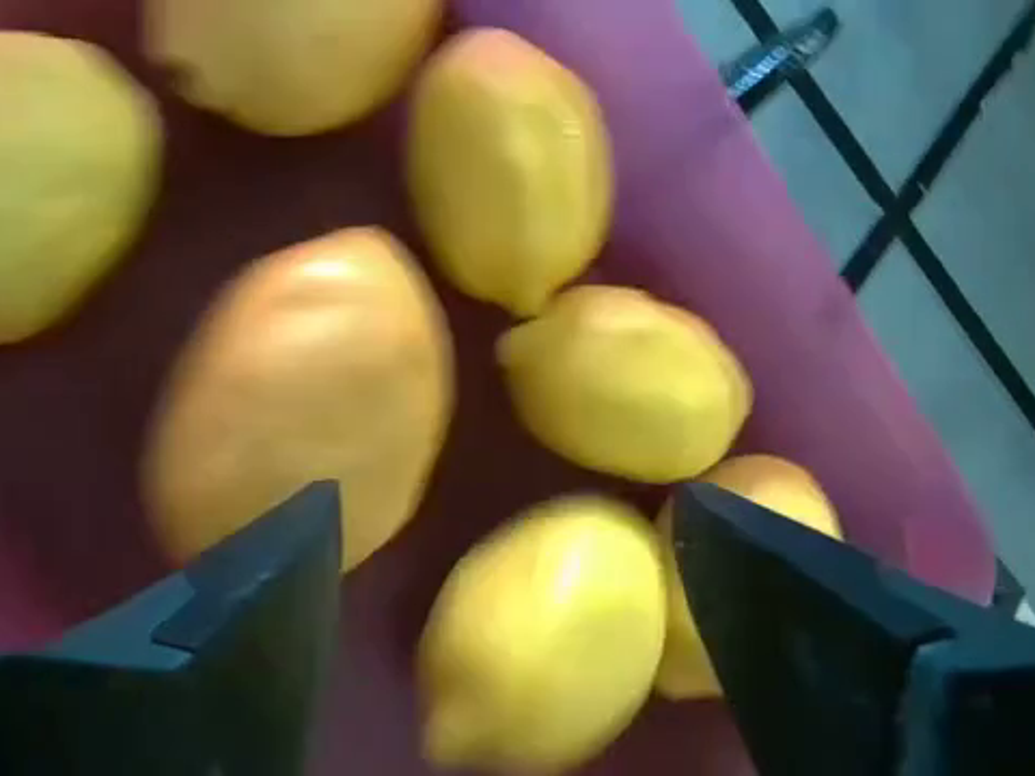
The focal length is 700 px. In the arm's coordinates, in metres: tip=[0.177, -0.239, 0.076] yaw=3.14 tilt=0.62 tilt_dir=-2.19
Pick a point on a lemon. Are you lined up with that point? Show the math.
Lemon: pixel (540, 626)
Where the gripper would land, going straight down: (426, 504)
Offset right in the picture ≈ 0.025 m
Offset up in the picture ≈ -0.026 m
Picture right, in the arm's axes = (cos(yaw), sin(yaw)) = (cos(3.14), sin(3.14)) = (-1.000, 0.002)
Picture up, in the arm's axes = (-sin(yaw), cos(yaw)) = (-0.002, -1.000)
Move = offset right × picture right + offset up × picture up = 0.025 × (-1.000, 0.002) + (-0.026) × (-0.002, -1.000) = (-0.025, 0.026) m
New position = tip + move = (0.177, -0.239) + (-0.025, 0.026) = (0.152, -0.213) m
Distance to move = √((-0.025)² + 0.026²) = 0.036 m
Lined up (within 0.02 m)? 0.036 ≥ 0.02, so no
